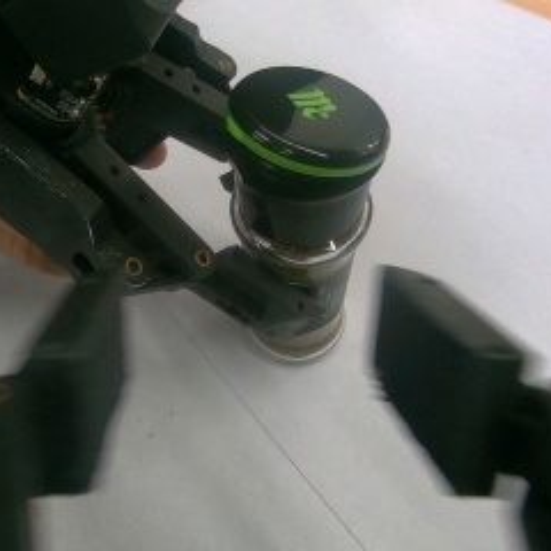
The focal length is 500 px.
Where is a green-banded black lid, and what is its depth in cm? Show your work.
Location: (306, 120)
Edges: (230, 109), (386, 136)
Span in the image = √((386 − 230)² + (136 − 109)²) = 158 px
Physical span ≈ 3.8 cm
Depth = focal length × physical span ÷ span in the image = 500 × 3.8 ÷ 158 = 12.0 cm
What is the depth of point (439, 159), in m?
0.255
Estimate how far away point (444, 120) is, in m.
0.268
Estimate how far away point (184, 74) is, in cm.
15.7
